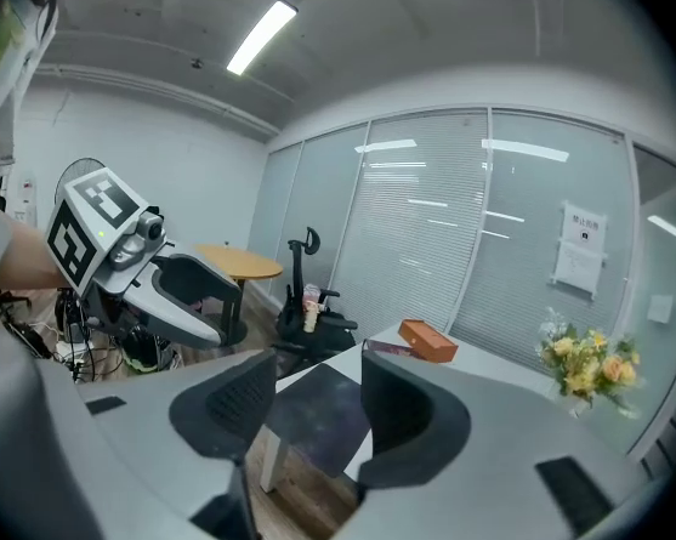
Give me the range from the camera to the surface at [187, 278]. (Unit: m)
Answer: Looking through the camera, the surface at [187, 278] is about 0.177 metres away.
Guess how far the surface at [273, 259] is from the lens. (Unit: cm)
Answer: In camera coordinates, the surface at [273, 259] has a depth of 252.9 centimetres.
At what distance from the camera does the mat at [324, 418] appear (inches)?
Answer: The mat at [324, 418] appears at a camera distance of 13.1 inches.
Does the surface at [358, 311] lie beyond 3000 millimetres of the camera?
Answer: No.
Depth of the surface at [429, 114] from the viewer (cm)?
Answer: The surface at [429, 114] is at a depth of 119.9 centimetres.
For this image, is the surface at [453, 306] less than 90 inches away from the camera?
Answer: Yes.
